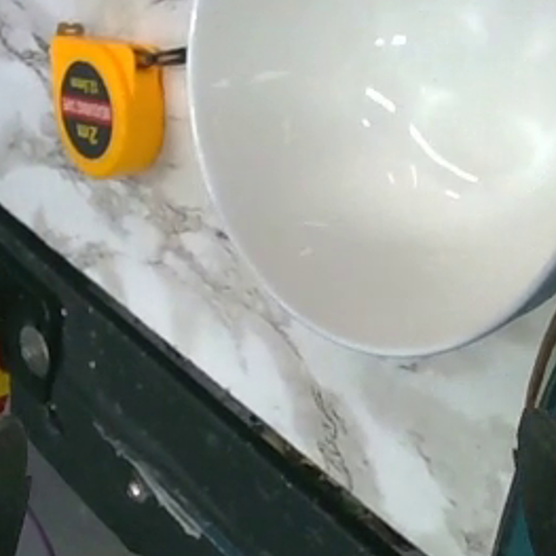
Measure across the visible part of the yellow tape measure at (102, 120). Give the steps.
Real size ≈ 5.6 cm
Edge pixels: (90, 173), (120, 41)
Size in pixels = sqrt((120 - 90)^2 + (173 - 41)^2) = 135 px
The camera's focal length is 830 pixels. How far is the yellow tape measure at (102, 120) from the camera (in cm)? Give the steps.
Distance from the camera = focal length * real size / size in pixels = 830 * 5.6 / 135 = 34.4 cm
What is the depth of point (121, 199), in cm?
37.6
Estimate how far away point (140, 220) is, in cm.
37.0
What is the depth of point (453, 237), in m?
0.226
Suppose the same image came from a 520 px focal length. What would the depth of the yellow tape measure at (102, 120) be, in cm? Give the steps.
Distance from the camera = focal length * real size / size in pixels = 520 * 5.6 / 135 = 21.6 cm
